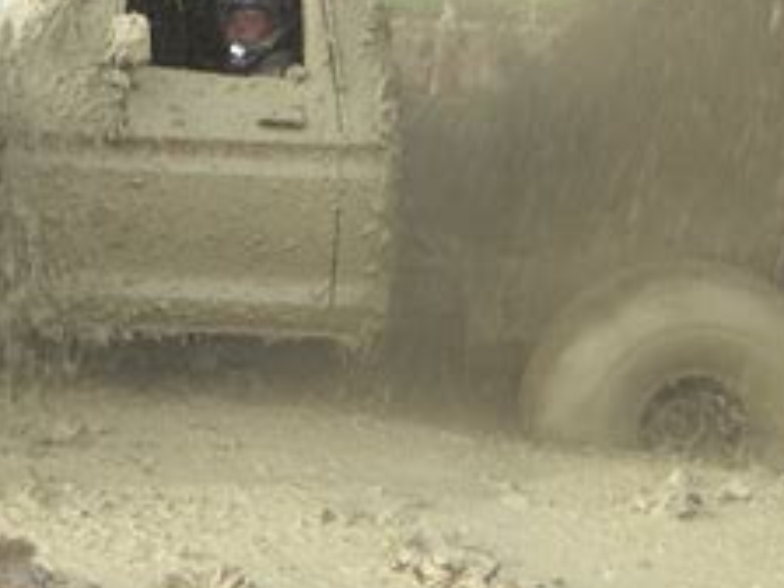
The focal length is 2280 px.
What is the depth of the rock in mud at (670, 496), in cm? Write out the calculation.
Edge pixels: (632, 502), (707, 503)
Real size: about 24.0 cm
Size in pixels = sqrt((707 - 632)^2 + (503 - 502)^2) = 75 px
Depth = focal length * real size / size in pixels = 2280 * 24.0 / 75 = 729.6 cm
